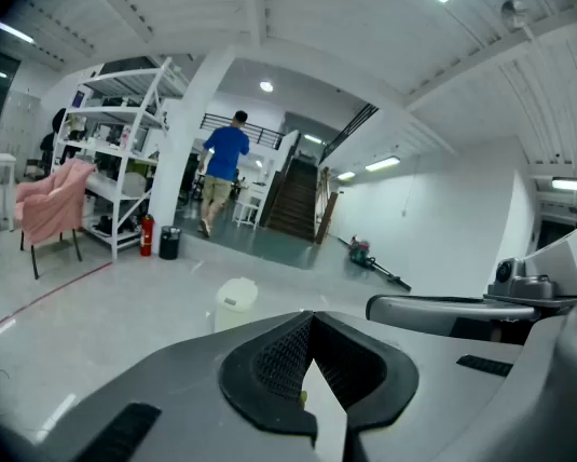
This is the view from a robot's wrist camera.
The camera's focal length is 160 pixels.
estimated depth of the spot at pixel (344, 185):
608 cm
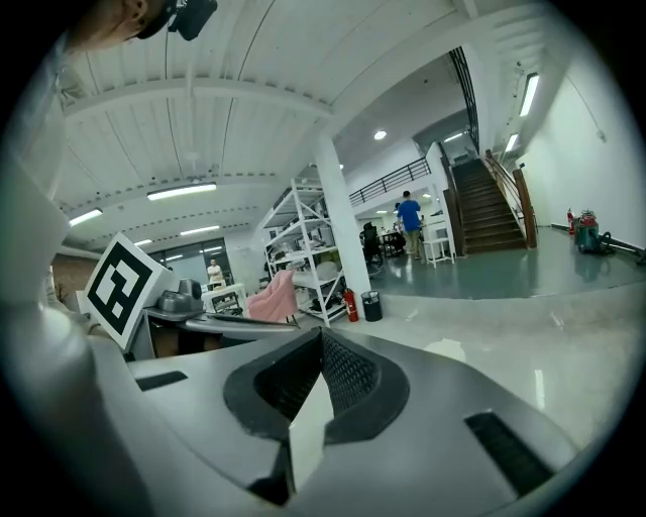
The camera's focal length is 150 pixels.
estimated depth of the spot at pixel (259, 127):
164 cm
